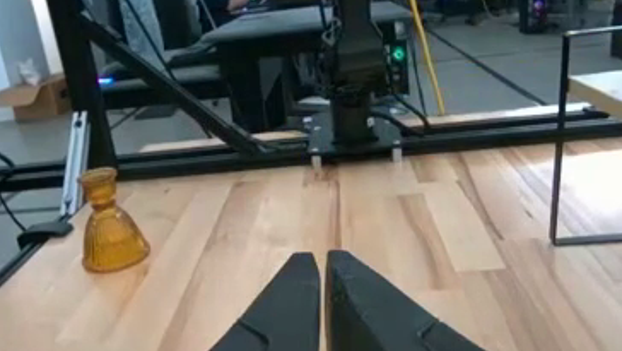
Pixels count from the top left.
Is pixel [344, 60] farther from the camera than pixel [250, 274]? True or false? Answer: True.
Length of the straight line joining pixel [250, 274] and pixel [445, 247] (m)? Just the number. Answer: 0.178
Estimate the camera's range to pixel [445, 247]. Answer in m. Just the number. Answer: 0.511
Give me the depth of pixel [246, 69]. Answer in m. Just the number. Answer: 1.231
